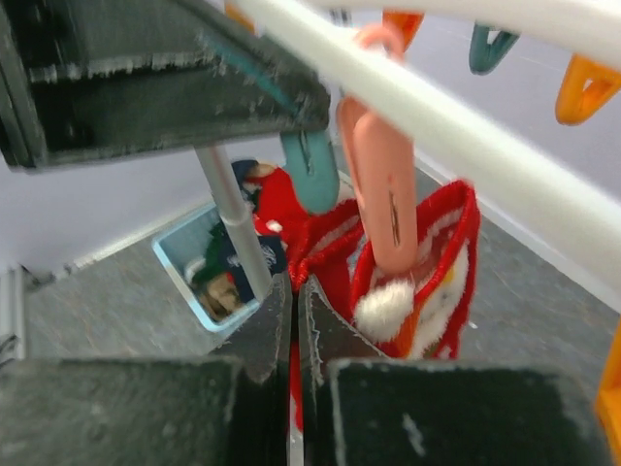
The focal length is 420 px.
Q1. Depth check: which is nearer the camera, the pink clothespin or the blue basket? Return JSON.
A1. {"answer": "pink clothespin"}

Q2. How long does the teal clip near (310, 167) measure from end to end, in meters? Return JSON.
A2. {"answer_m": 0.028}

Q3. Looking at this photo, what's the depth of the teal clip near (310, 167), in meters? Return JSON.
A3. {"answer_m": 0.136}

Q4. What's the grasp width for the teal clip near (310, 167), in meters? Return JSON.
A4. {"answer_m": 0.015}

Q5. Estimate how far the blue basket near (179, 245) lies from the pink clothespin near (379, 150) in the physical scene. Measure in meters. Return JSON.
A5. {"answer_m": 0.578}

